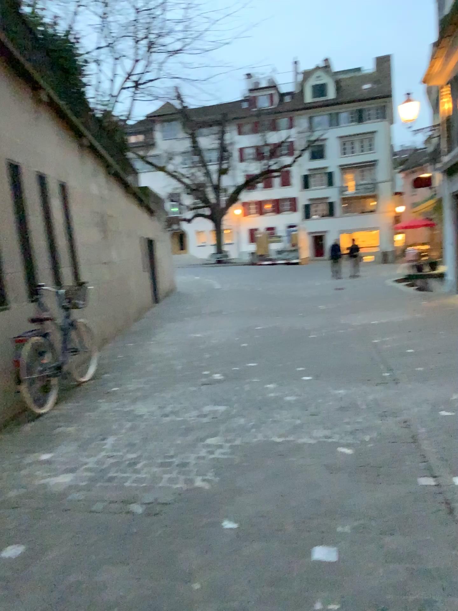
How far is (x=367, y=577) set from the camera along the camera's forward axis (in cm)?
214

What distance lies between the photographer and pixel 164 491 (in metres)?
2.97

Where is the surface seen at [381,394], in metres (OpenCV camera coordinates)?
(1.42, 0.88, 4.69)

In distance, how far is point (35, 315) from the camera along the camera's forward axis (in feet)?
15.8

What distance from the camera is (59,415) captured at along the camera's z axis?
14.6 feet

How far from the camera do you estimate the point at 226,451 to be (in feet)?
11.6

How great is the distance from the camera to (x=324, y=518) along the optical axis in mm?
2617

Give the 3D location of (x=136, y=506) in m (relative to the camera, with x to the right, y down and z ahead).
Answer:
(-0.51, 1.15, 2.81)

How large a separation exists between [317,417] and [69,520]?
2168 millimetres

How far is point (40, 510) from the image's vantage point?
2.77 meters

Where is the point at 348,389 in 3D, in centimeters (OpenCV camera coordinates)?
(115, 87, 486)

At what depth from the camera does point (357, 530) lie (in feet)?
8.20

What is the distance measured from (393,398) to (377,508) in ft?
6.52

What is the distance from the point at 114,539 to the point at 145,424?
1.63 meters

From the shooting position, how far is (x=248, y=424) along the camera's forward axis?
13.2ft

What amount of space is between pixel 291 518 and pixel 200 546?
1.67 ft
